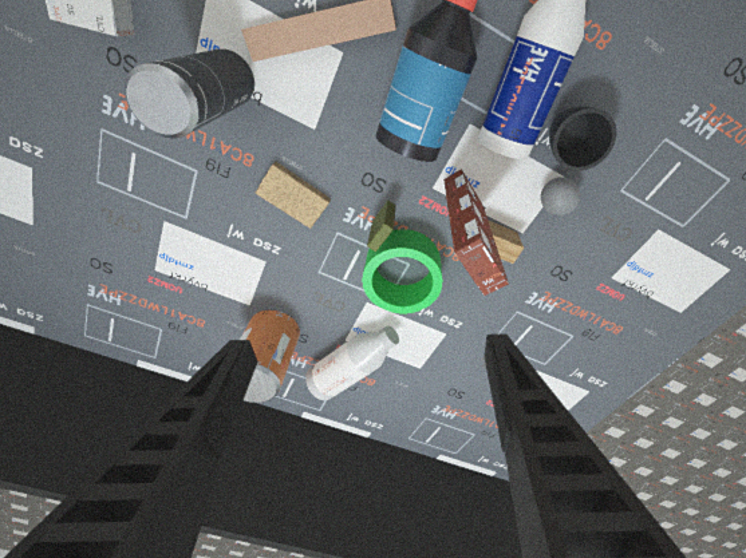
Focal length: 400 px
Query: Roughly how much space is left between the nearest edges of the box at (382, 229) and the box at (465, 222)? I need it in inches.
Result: 2.6
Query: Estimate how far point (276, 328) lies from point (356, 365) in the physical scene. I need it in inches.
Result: 4.8
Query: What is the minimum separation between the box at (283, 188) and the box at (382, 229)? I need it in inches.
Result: 2.2
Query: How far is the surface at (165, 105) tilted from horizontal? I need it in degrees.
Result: 0
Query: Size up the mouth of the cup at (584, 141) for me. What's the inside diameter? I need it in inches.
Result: 2.1
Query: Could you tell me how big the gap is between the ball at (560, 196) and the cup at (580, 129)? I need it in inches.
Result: 0.7
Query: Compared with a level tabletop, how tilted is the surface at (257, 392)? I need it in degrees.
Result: 0
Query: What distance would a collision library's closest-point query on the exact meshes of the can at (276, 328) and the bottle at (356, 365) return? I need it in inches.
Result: 1.6
